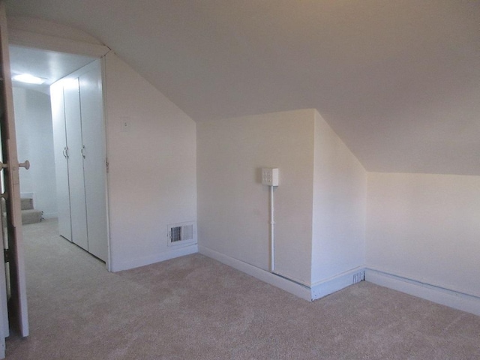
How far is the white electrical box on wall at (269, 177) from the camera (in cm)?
244.3
